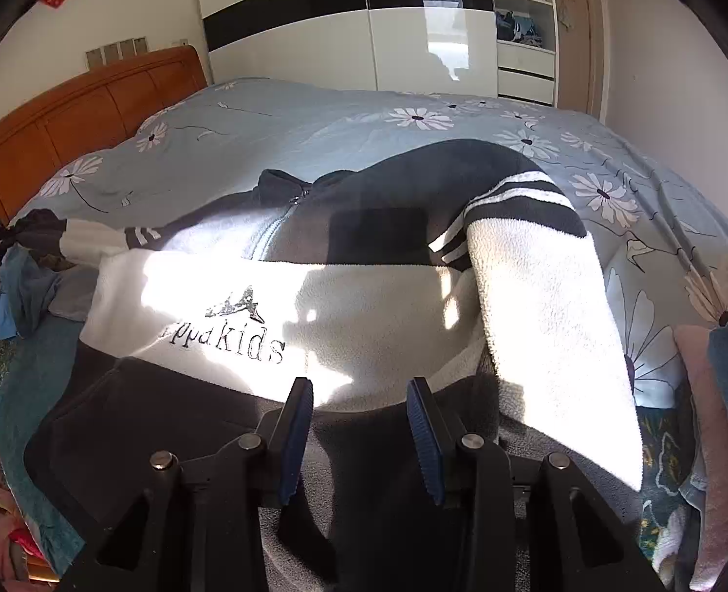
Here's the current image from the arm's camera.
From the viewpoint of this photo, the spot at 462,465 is 6.9cm away.
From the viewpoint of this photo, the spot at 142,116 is 90.8cm away.
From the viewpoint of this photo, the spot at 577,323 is 11.9cm away.
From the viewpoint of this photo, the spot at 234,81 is 115.9cm away.
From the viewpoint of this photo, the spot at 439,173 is 23.6cm away.
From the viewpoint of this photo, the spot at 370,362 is 18.3cm away.
